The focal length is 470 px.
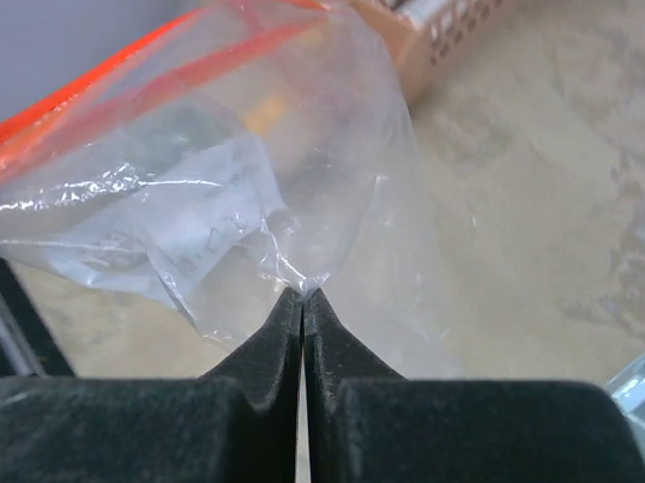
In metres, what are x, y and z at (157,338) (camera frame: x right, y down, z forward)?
(-0.161, 0.095, 0.452)

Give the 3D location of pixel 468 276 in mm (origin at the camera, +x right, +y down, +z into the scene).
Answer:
(128, 31, 419)

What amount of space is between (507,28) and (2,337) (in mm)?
634

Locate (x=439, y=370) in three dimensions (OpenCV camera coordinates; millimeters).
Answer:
(96, 107, 389)

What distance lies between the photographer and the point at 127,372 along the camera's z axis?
44.5 cm

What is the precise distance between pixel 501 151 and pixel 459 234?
95mm

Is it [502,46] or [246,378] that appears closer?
[246,378]

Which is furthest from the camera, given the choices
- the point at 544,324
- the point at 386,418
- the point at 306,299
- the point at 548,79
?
the point at 548,79

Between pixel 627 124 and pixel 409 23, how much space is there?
0.225m

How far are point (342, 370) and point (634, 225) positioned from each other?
0.422 meters

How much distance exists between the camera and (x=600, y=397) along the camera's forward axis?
3.5cm

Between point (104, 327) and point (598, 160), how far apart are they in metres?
0.502

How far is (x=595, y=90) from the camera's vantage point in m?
0.465

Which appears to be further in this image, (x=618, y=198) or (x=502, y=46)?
(x=502, y=46)

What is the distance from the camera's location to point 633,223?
410 mm

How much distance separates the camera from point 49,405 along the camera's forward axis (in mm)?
33

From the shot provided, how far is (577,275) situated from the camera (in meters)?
0.403

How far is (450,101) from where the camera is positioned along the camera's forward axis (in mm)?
490

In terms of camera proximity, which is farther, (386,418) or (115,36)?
(115,36)

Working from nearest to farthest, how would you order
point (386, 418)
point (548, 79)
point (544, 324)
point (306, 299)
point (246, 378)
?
point (386, 418)
point (246, 378)
point (306, 299)
point (544, 324)
point (548, 79)

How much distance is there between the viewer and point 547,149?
1.478 ft

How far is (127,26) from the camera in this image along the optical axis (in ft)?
1.879

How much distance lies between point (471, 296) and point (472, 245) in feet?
0.158
